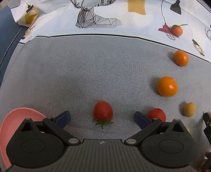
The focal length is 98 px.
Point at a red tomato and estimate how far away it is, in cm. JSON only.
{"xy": [103, 110], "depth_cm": 13.6}
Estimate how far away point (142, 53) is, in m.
0.184
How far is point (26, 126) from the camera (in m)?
0.070
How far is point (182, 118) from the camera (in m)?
0.136
